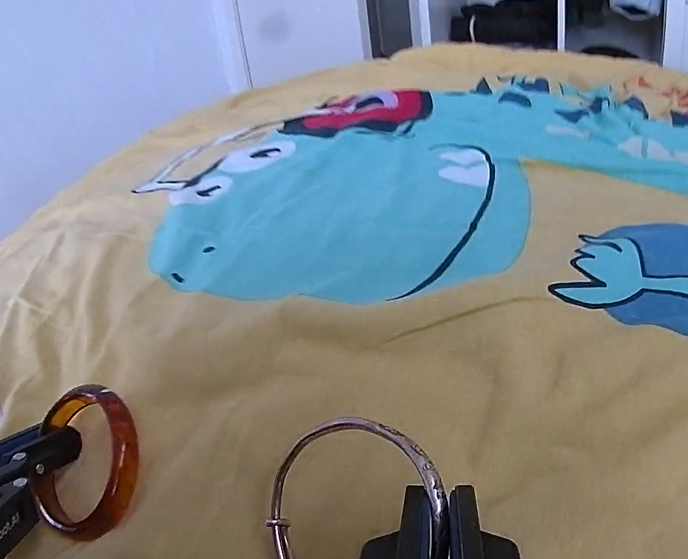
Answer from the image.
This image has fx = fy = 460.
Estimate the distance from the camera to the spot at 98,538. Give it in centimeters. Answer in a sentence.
The depth is 15.9 cm.

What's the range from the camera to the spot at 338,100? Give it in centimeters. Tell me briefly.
About 67.0 cm from the camera.

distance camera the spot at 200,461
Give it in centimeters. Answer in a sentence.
I'd say 18.0 cm.

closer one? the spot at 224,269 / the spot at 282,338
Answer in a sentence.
I'd say the spot at 282,338.

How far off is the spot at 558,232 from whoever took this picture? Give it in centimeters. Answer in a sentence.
I'd say 26.0 cm.

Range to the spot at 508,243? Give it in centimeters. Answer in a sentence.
The camera is 26.2 cm from the spot at 508,243.

